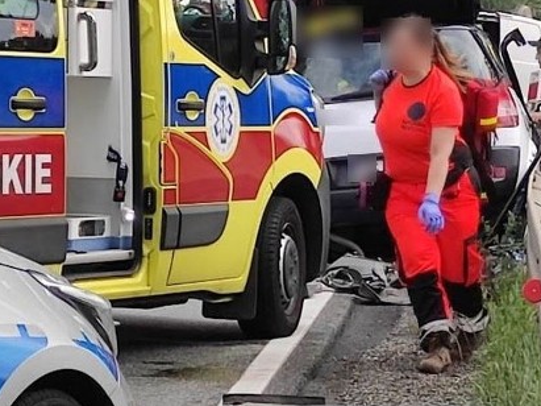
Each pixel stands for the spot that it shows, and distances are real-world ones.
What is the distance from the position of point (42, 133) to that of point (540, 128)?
26.3 feet

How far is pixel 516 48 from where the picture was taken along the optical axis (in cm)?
2323

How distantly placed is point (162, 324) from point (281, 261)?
3.83 ft

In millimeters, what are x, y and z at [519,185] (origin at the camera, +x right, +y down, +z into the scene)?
(1861, -134, 13147)

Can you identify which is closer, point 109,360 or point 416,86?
point 109,360

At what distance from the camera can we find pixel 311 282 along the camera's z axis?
476 inches

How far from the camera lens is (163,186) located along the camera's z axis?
9.14 metres

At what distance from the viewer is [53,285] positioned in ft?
16.2

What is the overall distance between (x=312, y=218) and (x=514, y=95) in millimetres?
3516

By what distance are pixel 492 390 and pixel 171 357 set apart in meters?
2.43

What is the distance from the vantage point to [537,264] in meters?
7.22

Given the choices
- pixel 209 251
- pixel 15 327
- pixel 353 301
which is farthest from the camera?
pixel 353 301

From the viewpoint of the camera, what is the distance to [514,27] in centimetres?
2176

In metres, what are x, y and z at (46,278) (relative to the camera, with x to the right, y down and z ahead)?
(-0.62, 0.21, 4.94)

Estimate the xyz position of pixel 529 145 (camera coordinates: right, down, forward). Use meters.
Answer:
(2.04, -0.45, 13.83)

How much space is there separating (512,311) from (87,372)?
5.65 m

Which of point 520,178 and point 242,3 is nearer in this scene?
point 242,3

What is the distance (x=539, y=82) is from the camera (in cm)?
2155

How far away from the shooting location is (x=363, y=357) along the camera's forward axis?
987 cm

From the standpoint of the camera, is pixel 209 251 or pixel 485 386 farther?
pixel 209 251

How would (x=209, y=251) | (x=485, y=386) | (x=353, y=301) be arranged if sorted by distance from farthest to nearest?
(x=353, y=301)
(x=209, y=251)
(x=485, y=386)

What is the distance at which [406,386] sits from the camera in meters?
8.84

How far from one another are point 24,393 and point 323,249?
661cm
